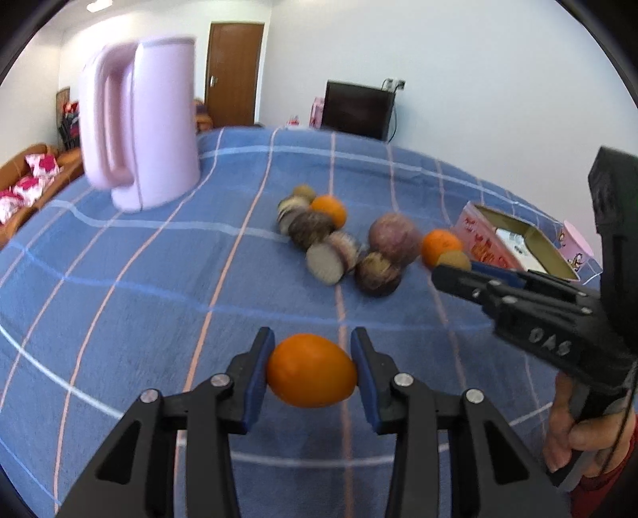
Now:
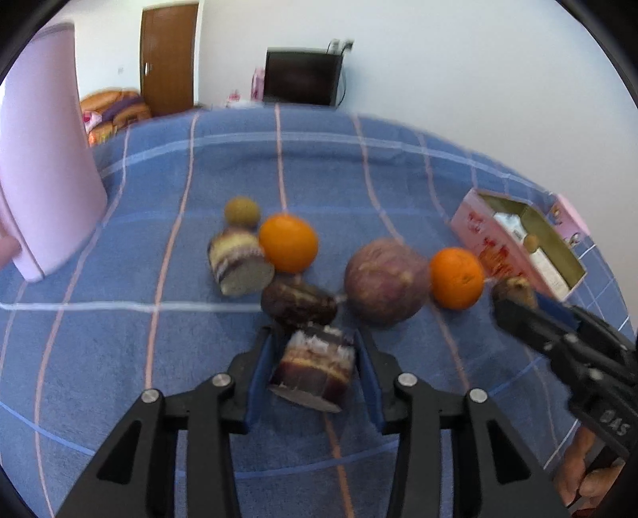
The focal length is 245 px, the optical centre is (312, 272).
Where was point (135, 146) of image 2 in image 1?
[227, 143]
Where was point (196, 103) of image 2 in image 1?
[257, 121]
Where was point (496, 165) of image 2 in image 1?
[507, 193]
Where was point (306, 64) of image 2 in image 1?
[362, 99]
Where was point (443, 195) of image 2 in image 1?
[453, 210]
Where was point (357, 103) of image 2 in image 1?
[406, 141]
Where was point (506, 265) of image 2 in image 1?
[489, 254]
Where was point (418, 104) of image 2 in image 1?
[460, 145]
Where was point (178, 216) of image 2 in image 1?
[259, 191]
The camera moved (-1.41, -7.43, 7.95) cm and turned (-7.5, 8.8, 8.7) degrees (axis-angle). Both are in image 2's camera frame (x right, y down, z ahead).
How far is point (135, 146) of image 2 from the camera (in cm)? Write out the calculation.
Same point in image 1: (227, 143)
Lens distortion: too large to triangulate
Estimated depth: about 19.1 cm
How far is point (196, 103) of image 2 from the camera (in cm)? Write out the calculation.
Same point in image 1: (257, 121)
Lens distortion: too large to triangulate
Estimated depth: about 294.7 cm
